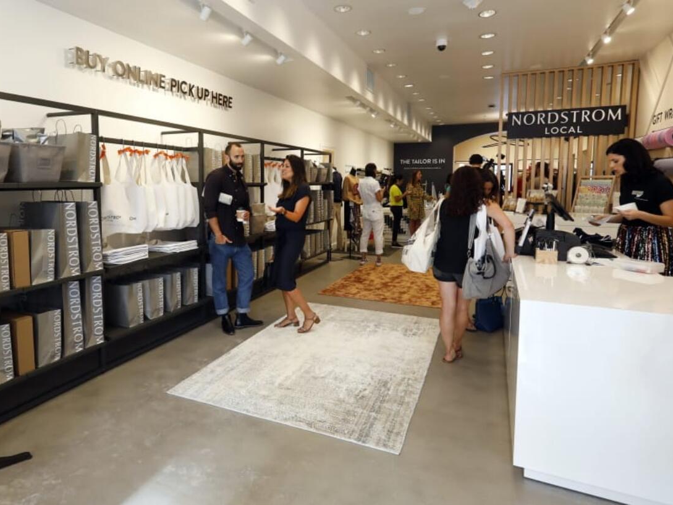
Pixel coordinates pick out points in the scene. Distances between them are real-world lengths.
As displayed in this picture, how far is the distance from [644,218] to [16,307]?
4.17m

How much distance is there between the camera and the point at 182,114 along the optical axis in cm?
460

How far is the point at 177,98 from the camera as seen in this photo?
453 cm

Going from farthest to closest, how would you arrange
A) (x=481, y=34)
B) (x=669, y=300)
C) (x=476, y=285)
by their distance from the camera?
1. (x=481, y=34)
2. (x=476, y=285)
3. (x=669, y=300)

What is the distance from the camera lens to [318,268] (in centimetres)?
686

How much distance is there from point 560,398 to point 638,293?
1.90ft

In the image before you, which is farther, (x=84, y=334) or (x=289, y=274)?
(x=289, y=274)

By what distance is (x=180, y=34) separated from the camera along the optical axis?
3.83 m

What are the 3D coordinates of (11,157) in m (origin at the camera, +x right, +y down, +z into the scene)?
(-1.83, -0.53, 2.51)

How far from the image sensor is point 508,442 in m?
2.28

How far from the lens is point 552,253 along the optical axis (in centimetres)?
262

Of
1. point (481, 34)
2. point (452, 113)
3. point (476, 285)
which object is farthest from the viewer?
point (452, 113)

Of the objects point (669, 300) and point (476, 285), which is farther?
point (476, 285)

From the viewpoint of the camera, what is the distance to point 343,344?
3.63 meters

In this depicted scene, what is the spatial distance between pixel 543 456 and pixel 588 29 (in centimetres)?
510

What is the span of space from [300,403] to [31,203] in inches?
84.0

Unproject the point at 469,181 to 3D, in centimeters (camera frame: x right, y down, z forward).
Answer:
(89, -47, 291)

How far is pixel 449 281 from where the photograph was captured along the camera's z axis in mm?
3109

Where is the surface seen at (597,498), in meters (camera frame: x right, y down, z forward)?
(1.12, 1.05, 1.86)

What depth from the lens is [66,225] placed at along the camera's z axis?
2759mm

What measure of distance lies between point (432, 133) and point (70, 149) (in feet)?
42.1

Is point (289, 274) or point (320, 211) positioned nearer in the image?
point (289, 274)

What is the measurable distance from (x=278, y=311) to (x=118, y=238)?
1.67 m
